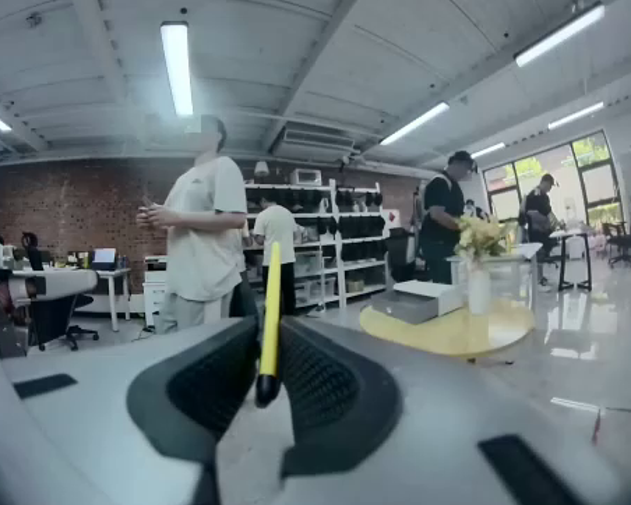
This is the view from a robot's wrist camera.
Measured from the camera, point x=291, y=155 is 138in away.
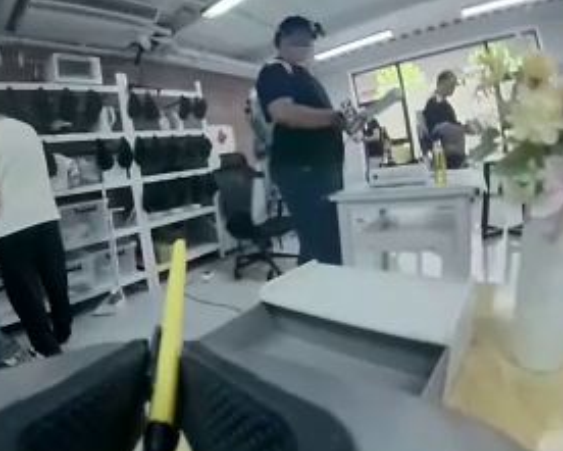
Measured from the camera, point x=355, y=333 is 15in away.
